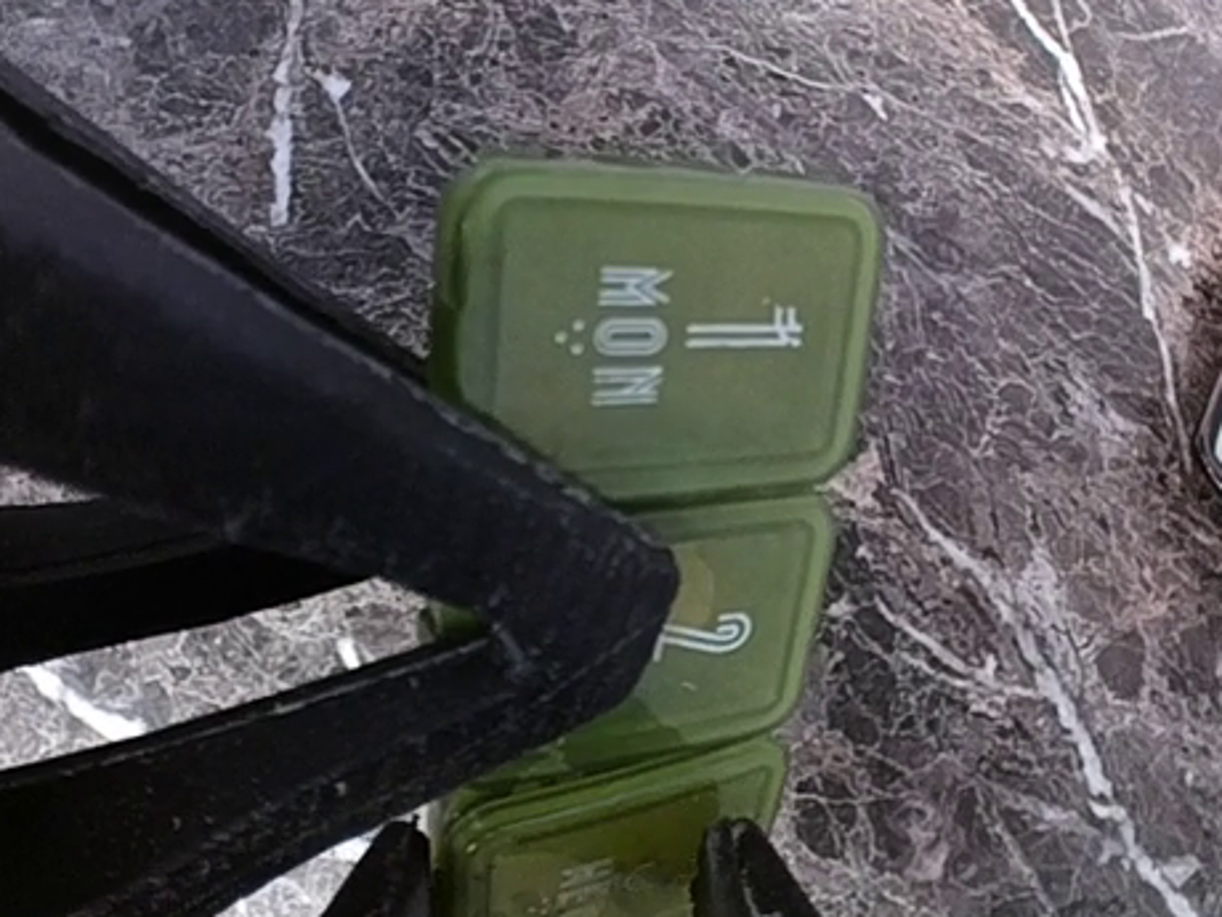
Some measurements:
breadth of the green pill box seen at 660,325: 27 mm
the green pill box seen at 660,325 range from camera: 72 mm
